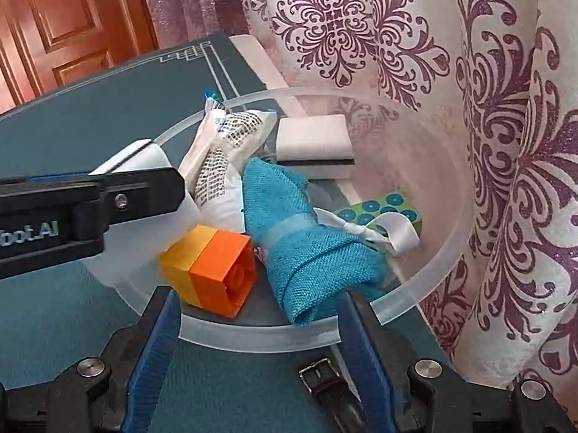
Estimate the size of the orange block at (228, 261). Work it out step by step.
Physical span ≈ 4.4 cm
Opposite edges: (205, 309), (242, 234)
Span in pixels = sqrt((242 - 205)^2 + (309 - 234)^2) = 84 px
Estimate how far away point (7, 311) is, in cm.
21.8
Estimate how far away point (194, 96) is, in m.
0.421
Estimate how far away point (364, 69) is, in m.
0.375
